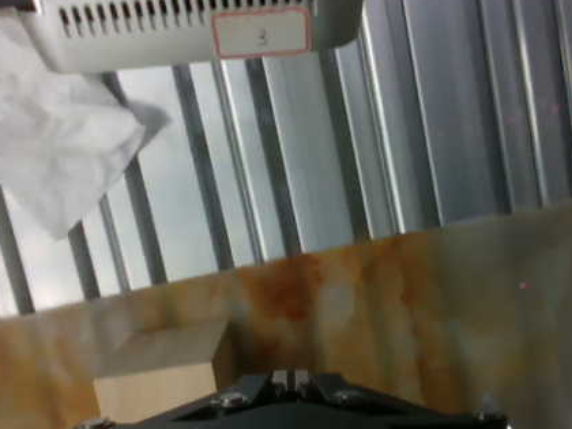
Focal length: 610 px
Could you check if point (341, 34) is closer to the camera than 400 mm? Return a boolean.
True
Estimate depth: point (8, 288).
Approx. 363 mm.
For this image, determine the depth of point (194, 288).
Approx. 357 mm.
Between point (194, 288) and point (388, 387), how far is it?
Approx. 128 mm.
